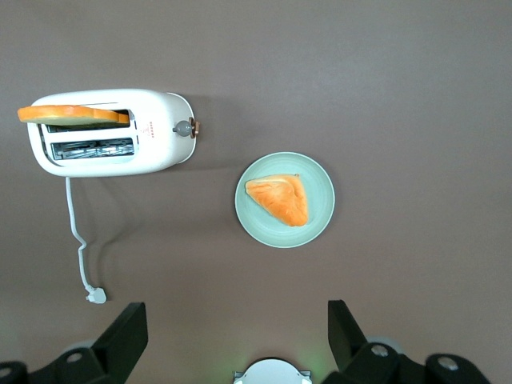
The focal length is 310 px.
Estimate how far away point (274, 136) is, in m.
0.615
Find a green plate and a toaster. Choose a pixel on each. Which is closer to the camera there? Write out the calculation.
Green plate: at (260, 224), depth ≈ 64.8 cm
Toaster: at (157, 140), depth ≈ 45.7 cm
Compare the depths: 45.7 < 64.8
Answer: toaster
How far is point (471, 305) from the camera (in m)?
0.690
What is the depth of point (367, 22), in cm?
56.3
